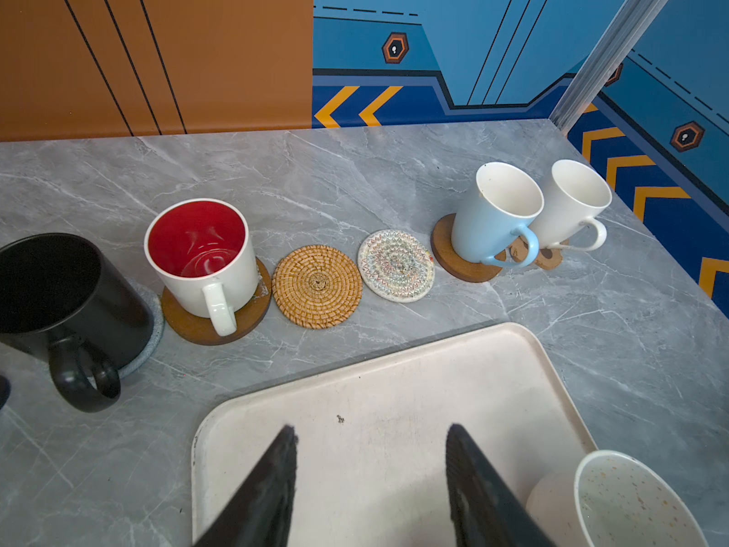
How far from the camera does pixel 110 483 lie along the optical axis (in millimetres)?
258

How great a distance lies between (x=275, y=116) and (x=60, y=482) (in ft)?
1.616

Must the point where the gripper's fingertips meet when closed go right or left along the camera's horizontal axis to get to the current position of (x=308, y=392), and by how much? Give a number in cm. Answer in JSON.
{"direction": "left", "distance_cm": 5.8}

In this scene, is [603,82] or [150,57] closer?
[150,57]

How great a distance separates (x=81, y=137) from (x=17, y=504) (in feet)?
1.433

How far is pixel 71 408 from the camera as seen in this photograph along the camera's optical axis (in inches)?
10.99

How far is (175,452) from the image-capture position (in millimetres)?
275

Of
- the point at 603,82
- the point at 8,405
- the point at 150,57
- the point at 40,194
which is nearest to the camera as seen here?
the point at 8,405

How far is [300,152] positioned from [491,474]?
494 mm

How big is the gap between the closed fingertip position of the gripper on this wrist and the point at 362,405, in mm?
232

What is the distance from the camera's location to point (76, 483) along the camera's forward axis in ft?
0.839

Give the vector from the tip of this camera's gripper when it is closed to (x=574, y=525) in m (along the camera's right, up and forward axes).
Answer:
(0.145, -0.114, 0.117)

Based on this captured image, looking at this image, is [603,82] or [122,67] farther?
[603,82]

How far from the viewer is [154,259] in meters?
0.267

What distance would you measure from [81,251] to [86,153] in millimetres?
254

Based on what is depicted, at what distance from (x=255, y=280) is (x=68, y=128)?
38.2cm

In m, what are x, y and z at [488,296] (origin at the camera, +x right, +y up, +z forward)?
(0.168, -0.029, 0.410)

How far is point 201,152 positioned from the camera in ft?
1.496

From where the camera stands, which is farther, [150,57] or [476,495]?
[150,57]

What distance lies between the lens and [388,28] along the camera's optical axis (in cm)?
46.4

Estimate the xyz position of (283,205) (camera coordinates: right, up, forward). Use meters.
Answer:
(-0.113, 0.089, 0.431)

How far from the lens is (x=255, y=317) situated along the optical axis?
1.099 ft

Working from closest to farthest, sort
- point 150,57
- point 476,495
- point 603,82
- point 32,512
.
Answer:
point 476,495 < point 32,512 < point 150,57 < point 603,82

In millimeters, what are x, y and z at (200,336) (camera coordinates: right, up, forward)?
(-165, -59, 316)

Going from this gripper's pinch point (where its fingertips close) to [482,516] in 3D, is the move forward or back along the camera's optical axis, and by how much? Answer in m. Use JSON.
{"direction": "back", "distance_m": 0.029}

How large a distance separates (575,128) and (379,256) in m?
0.631

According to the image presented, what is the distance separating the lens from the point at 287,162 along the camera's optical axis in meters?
0.475
